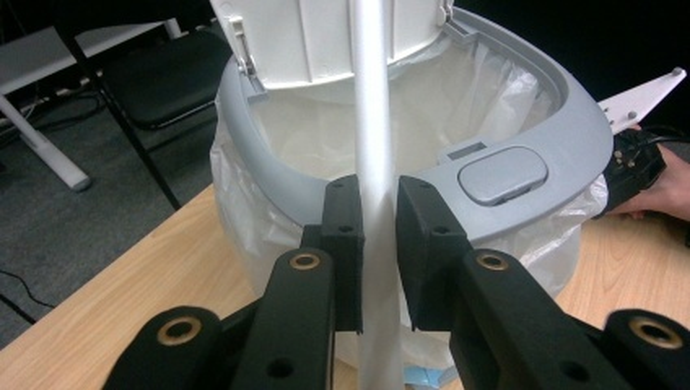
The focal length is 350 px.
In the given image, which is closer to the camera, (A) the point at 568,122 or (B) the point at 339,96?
(A) the point at 568,122

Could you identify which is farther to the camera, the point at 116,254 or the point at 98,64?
the point at 98,64

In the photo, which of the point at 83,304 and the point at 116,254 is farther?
the point at 116,254

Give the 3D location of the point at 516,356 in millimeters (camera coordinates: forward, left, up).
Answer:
(51, -25, -23)

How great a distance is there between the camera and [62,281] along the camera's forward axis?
42.41 inches

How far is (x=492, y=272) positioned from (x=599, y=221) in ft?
1.494

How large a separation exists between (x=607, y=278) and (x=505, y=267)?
1.332 feet

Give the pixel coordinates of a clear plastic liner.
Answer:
(440, 90)

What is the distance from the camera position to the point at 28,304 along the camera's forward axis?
1.035 meters

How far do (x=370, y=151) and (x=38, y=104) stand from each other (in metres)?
2.101

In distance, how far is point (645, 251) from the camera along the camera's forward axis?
1.307 ft

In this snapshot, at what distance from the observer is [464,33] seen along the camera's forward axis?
0.246 metres

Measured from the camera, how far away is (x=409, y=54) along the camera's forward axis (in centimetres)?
26.2

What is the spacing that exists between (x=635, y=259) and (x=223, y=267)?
1.529 ft

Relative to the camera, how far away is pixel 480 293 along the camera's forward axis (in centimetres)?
6.4

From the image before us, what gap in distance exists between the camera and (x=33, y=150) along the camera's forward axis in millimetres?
1423

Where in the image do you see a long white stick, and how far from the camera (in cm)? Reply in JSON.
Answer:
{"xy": [370, 122], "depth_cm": 12.2}

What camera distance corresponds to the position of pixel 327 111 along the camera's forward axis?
0.995 feet

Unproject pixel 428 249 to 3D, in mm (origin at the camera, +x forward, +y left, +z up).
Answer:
(77, -18, -12)
